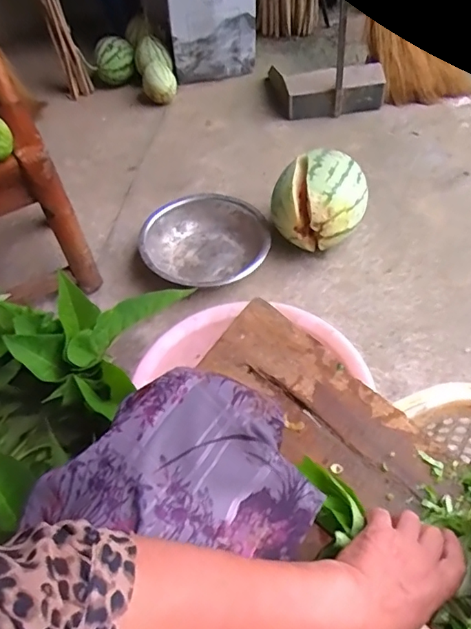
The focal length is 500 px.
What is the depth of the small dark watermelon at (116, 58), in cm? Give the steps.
Endpoints: (114, 36), (114, 86)
True size ≈ 16.6 cm
Size in pixels = 86 - 36 = 50 px
Depth = focal length × true size / size in pixels = 500 × 16.6 / 50 = 166.0 cm
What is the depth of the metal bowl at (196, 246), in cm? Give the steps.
Endpoints: (137, 242), (271, 242)
True size ≈ 28.7 cm
Size in pixels = 271 - 137 = 134 px
Depth = focal length × true size / size in pixels = 500 × 28.7 / 134 = 107.1 cm
